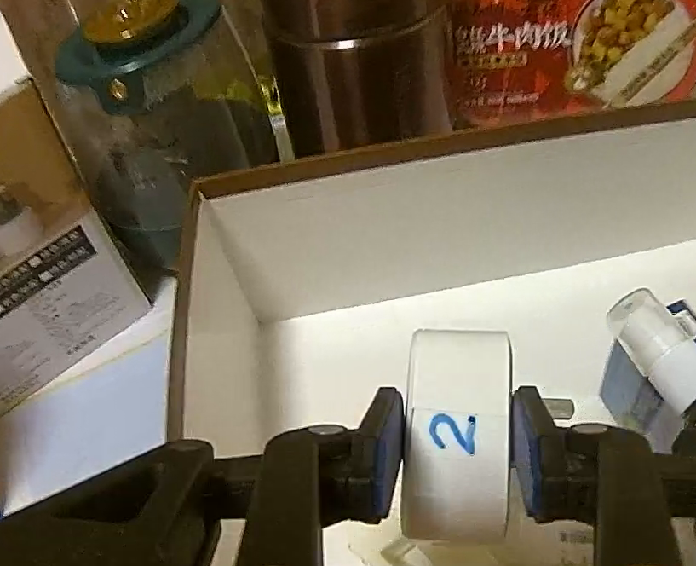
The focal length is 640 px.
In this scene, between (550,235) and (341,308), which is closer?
(550,235)

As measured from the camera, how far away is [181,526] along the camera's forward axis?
8.0 cm

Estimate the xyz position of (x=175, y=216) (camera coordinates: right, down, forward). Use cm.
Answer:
(-10.1, -3.7, 35.9)

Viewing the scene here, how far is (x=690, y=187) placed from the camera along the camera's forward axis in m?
0.32

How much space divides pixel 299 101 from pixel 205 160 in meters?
0.06

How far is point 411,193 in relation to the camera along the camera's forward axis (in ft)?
1.01

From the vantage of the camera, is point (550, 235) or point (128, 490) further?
point (550, 235)

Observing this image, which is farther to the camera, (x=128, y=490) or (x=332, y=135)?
(x=332, y=135)

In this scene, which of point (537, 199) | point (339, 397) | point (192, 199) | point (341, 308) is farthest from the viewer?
point (341, 308)

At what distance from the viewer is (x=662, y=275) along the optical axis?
1.151 ft

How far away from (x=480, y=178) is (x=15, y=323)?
10.79 inches

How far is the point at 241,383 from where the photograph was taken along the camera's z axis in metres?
0.32

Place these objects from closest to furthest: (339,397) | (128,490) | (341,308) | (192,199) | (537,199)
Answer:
(128,490), (192,199), (537,199), (339,397), (341,308)

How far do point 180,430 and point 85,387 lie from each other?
183mm

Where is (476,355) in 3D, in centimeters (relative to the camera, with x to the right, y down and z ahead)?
(2.9, 1.7, 14.4)

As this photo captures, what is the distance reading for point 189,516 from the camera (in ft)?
0.28

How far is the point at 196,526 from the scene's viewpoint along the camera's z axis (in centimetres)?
8.5

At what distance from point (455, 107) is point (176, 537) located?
36.7 cm

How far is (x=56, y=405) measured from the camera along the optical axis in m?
0.37

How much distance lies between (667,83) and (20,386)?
49.5cm

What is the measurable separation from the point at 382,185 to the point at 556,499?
0.725 feet

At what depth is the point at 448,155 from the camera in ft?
0.96

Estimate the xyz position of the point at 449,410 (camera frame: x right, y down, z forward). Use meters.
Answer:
(0.022, 0.029, 0.139)
